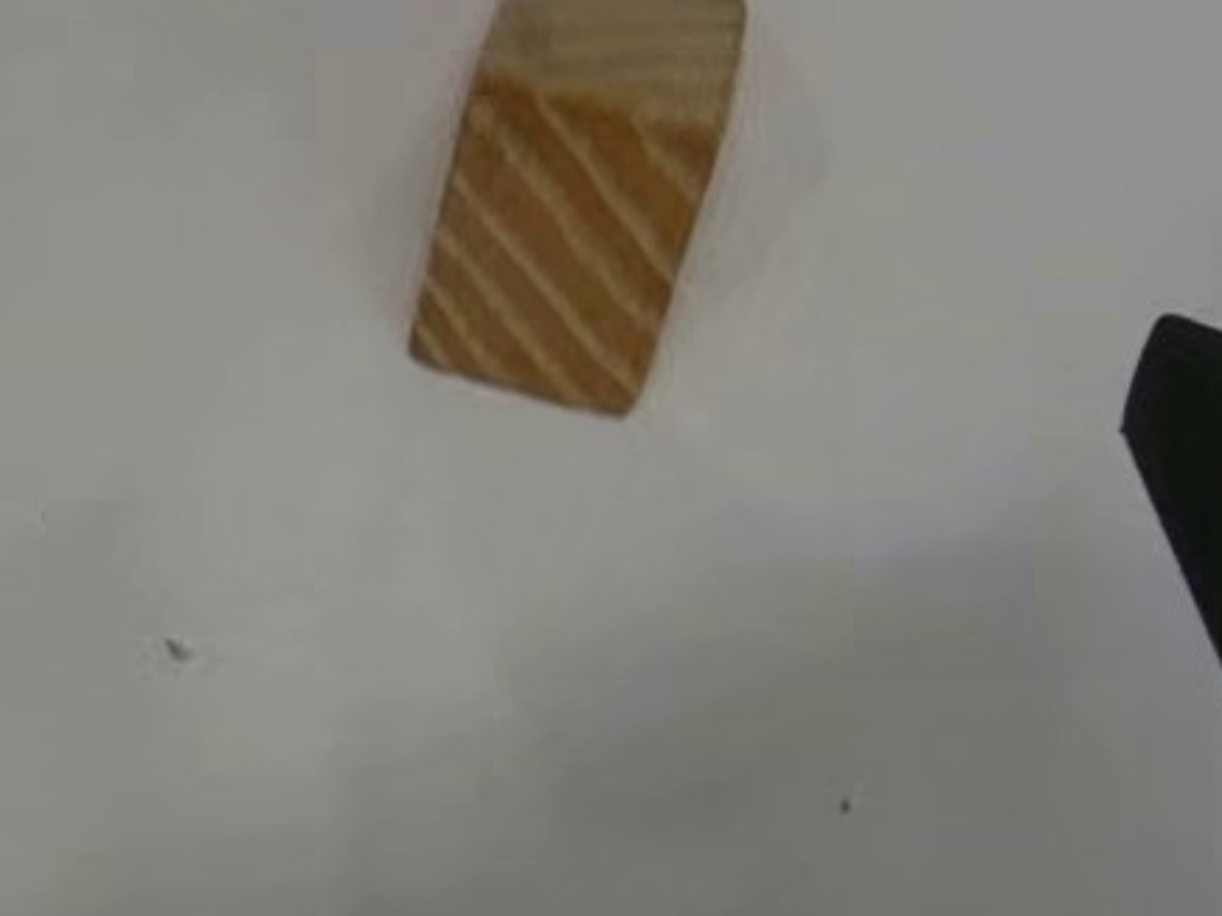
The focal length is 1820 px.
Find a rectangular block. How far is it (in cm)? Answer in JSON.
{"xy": [608, 63], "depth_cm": 18.0}
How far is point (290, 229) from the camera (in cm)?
19.8
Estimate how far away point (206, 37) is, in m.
0.201
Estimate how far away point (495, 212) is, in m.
0.182
